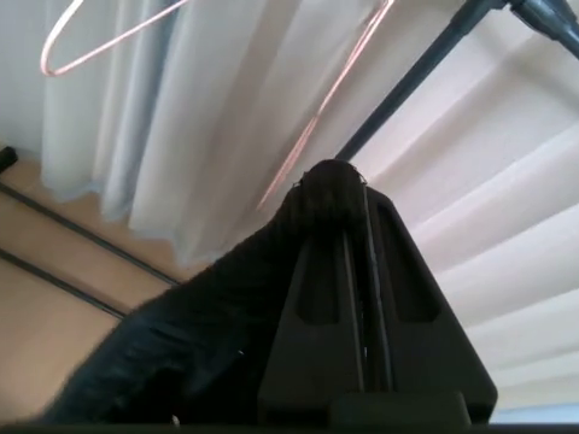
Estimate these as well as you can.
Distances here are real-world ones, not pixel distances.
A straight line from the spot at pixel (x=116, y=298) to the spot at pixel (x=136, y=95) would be 64.1 centimeters long.
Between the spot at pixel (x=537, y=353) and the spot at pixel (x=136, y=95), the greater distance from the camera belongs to the spot at pixel (x=537, y=353).
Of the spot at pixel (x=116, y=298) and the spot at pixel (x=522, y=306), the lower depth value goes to the spot at pixel (x=522, y=306).
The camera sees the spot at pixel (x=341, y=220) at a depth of 10.2 centimeters.
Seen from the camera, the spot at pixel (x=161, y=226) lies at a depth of 133.0 centimeters.
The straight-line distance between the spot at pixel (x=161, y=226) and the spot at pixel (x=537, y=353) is 118.6 centimeters.
